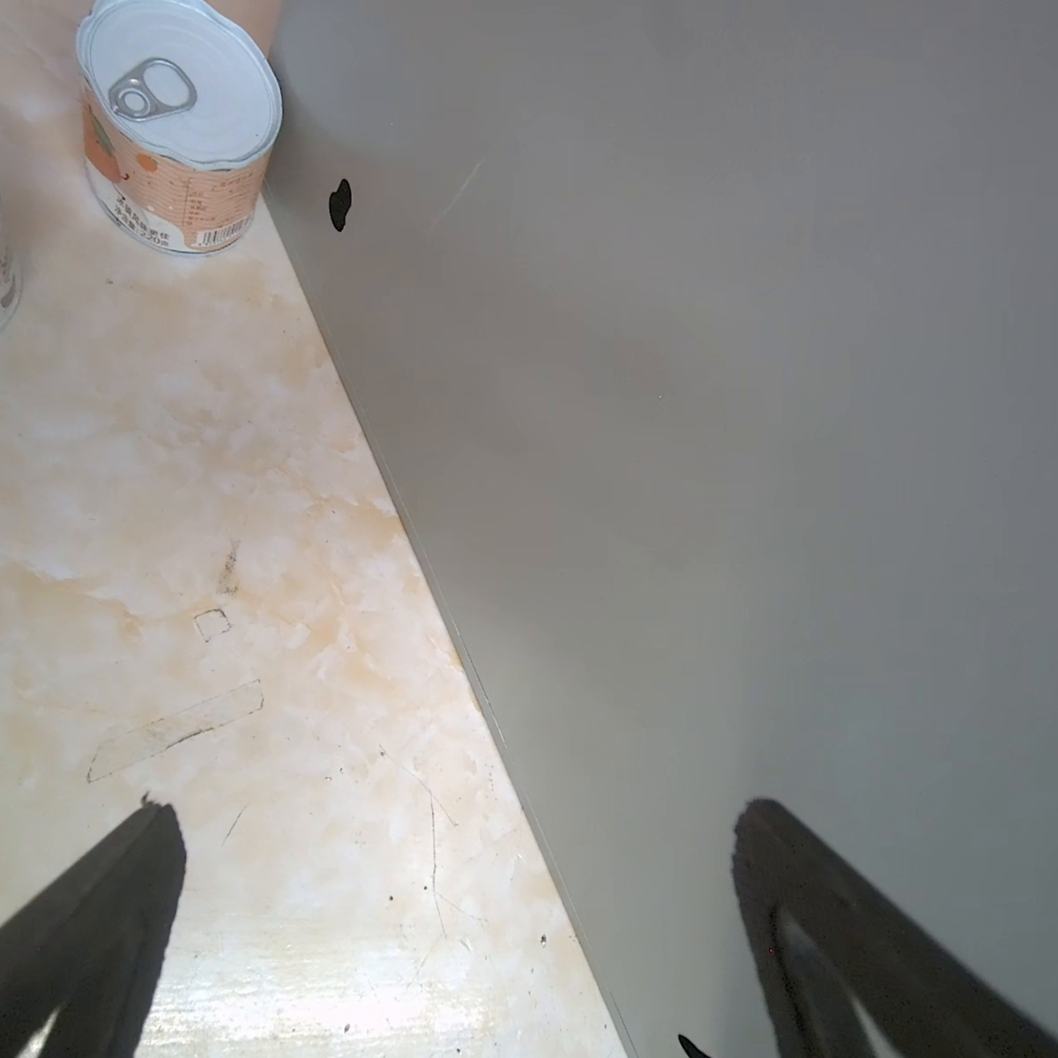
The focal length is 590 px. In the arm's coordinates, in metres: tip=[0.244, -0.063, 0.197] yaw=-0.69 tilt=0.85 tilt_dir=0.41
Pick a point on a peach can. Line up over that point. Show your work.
Peach can: pixel (182, 112)
Where the gripper would land: (245, 743)
Gap right in the picture ≈ -0.054 m
Gap up in the picture ≈ 0.226 m
Picture right, in the arm's axes = (cos(yaw), sin(yaw)) = (cos(-0.69), sin(-0.69)) = (0.771, -0.637)
Picture up, in the arm's axes = (-sin(yaw), cos(yaw)) = (0.637, 0.771)
Move = gap right × picture right + gap up × picture up = -0.054 × (0.771, -0.637) + 0.226 × (0.637, 0.771) = (0.102, 0.209) m
Goal = tip + move = (0.244, -0.063) + (0.102, 0.209) = (0.346, 0.146) m
Distance to move = √(0.102² + 0.209²) = 0.233 m
Already lined up (within 0.02 m)? 0.233 ≥ 0.02, so no
